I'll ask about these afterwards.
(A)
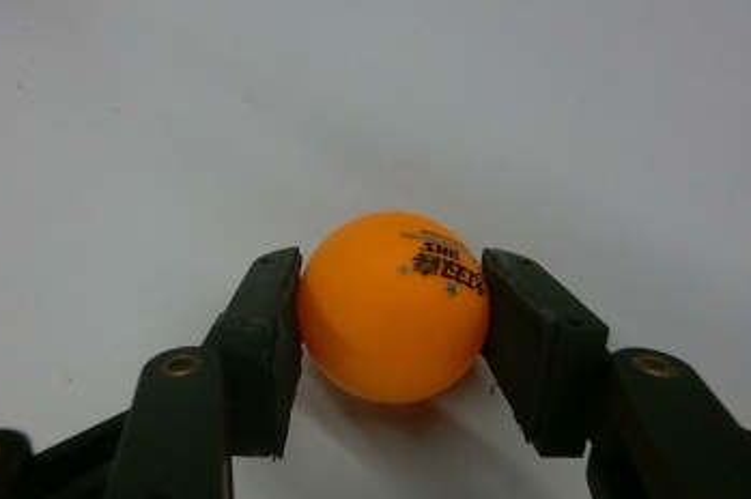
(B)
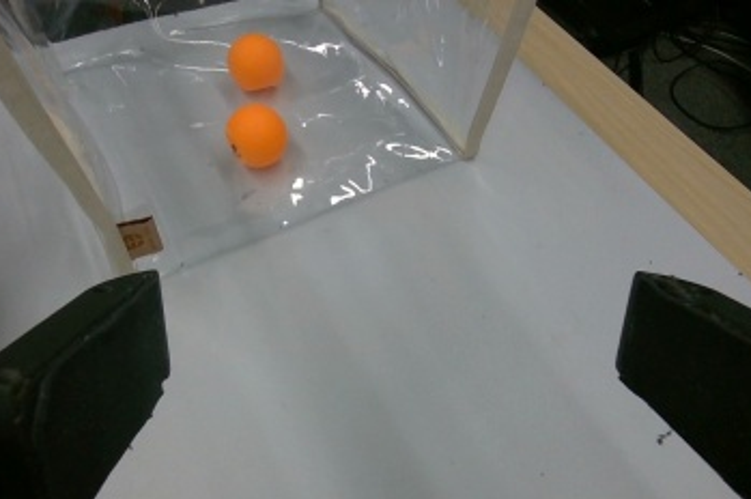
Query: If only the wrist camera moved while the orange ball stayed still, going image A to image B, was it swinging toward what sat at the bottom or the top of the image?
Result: the bottom
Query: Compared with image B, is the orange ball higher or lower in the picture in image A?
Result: lower
